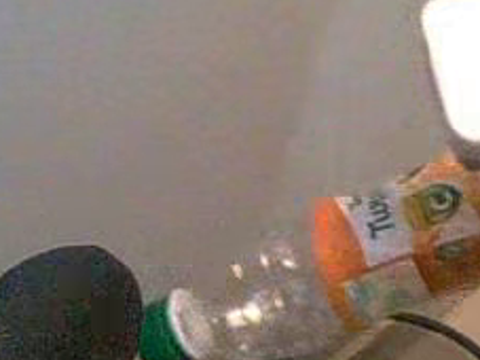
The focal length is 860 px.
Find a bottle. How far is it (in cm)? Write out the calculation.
Location: (438, 231)
Endpoints: (322, 200), (371, 322)
Span in the image = √((371 − 322)² + (322 − 200)²) = 131 px
Real span ≈ 4.6 cm
Depth = focal length × real span ÷ span in the image = 860 × 4.6 ÷ 131 = 30.2 cm
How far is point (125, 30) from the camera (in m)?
0.392
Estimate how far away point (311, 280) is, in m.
0.299
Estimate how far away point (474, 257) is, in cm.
28.0
